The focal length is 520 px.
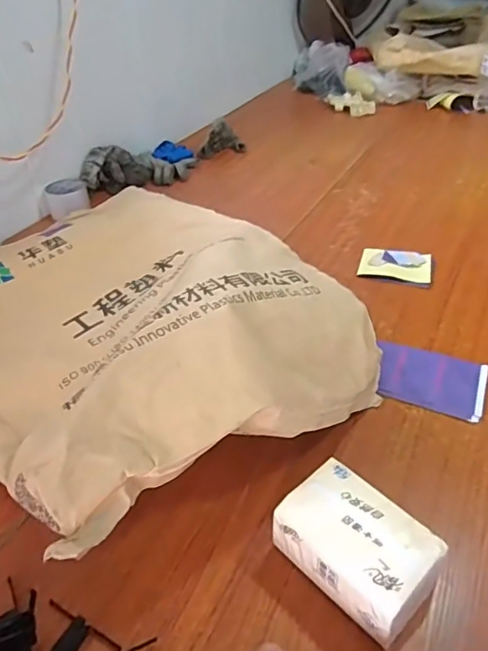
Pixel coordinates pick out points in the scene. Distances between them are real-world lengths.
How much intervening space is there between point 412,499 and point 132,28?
1149 mm

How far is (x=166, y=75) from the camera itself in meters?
1.323

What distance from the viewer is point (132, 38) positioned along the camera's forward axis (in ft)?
3.893

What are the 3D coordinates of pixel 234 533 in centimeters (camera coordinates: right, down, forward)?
(-1.0, 21.3, 53.3)

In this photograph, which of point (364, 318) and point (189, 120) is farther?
point (189, 120)

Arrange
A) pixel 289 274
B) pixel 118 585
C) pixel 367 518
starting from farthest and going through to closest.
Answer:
1. pixel 289 274
2. pixel 118 585
3. pixel 367 518

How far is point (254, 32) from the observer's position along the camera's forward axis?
64.34 inches

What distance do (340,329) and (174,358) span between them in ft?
0.730

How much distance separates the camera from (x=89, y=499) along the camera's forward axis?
0.396 metres

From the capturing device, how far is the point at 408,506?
544mm

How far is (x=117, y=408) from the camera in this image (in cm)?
46.3

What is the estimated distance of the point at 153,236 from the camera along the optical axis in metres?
0.865

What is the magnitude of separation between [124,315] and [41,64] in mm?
591

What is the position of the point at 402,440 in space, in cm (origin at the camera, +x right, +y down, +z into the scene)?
(18.7, 13.5, 61.5)

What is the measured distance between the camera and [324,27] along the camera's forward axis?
6.040ft

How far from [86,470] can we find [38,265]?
49.2cm

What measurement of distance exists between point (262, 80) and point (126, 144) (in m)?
0.732

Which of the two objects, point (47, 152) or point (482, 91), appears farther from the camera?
point (482, 91)

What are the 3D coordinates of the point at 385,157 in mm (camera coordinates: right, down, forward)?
(350, -416, 1287)

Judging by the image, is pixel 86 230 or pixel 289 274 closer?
pixel 289 274

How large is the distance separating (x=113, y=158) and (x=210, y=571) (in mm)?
920

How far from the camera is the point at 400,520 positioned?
460 millimetres

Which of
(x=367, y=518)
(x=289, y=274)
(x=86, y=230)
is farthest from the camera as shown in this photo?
(x=86, y=230)
